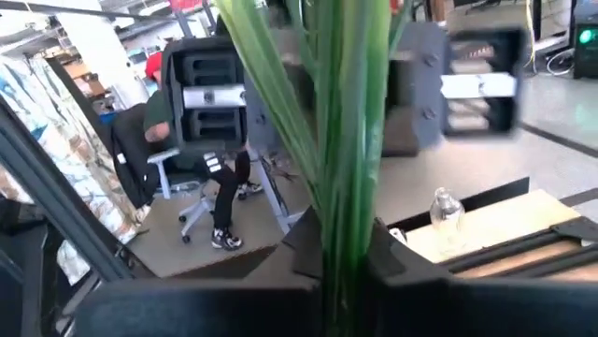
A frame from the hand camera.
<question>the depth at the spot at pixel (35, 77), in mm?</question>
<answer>Approx. 2555 mm</answer>
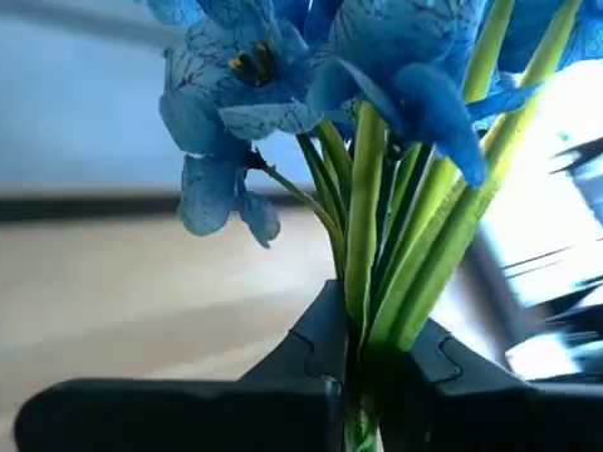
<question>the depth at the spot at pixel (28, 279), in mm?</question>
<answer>Approx. 316 mm</answer>
